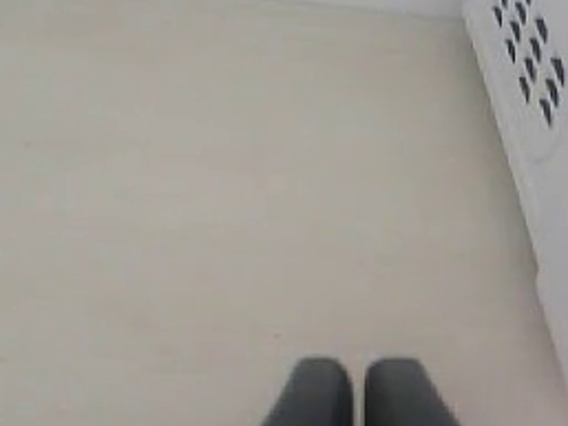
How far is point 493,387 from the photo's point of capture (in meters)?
0.41

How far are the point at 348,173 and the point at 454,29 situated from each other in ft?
0.64

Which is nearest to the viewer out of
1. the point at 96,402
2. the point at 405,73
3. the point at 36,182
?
the point at 96,402

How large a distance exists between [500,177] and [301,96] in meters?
0.12

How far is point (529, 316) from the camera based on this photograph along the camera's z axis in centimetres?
44.3

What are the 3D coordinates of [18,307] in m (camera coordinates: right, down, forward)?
(-0.098, 0.035, 0.417)

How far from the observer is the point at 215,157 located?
0.52 metres

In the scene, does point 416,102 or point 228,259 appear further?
point 416,102

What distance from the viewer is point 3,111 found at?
0.53 metres

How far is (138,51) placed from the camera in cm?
60.0

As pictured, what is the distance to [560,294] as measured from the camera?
42.8cm

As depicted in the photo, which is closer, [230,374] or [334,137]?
[230,374]

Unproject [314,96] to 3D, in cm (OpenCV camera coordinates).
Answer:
(1.7, -6.3, 58.3)

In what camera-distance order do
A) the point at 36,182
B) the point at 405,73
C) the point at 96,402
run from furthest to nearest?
the point at 405,73 > the point at 36,182 > the point at 96,402

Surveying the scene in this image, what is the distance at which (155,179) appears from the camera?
0.50 m

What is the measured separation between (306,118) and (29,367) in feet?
0.73

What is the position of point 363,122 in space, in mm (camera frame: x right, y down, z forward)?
(41, -47, 564)

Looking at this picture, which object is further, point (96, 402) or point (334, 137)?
point (334, 137)

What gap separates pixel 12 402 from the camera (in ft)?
1.24

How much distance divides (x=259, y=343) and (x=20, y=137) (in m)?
0.17

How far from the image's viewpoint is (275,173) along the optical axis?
1.687 ft

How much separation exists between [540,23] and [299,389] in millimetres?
411

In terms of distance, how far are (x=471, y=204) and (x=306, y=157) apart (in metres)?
0.08
